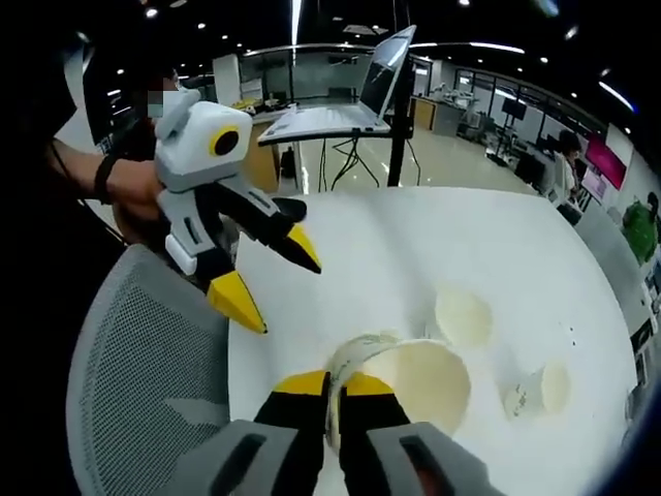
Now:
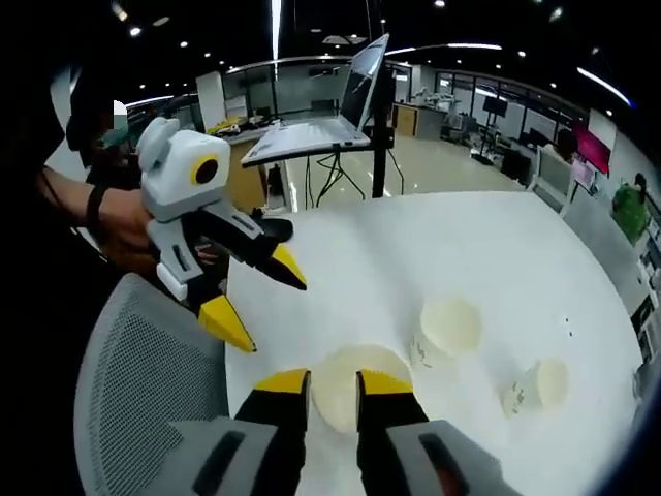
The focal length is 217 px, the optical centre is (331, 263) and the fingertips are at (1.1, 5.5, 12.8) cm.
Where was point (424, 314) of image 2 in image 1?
[438, 306]
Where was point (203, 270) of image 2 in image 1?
[216, 244]
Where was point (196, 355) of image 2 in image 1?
[198, 333]
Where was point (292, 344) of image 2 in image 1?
[304, 328]
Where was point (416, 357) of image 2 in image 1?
[425, 348]
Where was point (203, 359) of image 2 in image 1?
[206, 336]
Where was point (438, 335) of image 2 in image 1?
[450, 328]
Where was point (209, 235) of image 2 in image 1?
[222, 210]
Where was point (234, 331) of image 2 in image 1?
[245, 309]
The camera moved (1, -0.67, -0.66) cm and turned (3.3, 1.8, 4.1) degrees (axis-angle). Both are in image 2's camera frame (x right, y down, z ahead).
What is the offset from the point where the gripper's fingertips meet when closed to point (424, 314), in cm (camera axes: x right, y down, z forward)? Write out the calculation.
Match in image 1: (438, 306)
Lens distortion: too large to triangulate
Depth ≈ 20.0 cm
Right of the camera ≈ 9.4 cm
Down from the camera ≈ 5.1 cm
Offset = (right, down, depth) - fingertips = (9.4, 5.1, 20.0) - (1.1, 5.5, 12.8) = (8.3, -0.4, 7.2) cm
Would the fingertips close on that exact spot? no
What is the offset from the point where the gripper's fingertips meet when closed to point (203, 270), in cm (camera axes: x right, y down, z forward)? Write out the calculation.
Match in image 1: (216, 244)
Lens distortion: too large to triangulate
Depth ≈ 14.5 cm
Right of the camera ≈ -9.8 cm
Down from the camera ≈ 0.5 cm
Offset = (right, down, depth) - fingertips = (-9.8, 0.5, 14.5) - (1.1, 5.5, 12.8) = (-10.9, -5.0, 1.7) cm
Would the fingertips close on that exact spot? no
